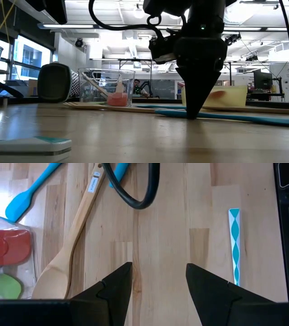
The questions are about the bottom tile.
Q: Is the fingertip distance to the wooden spoon at 68,256 shorter than 30 centimetres? Write 1 for yes and 0 for no.
A: 1
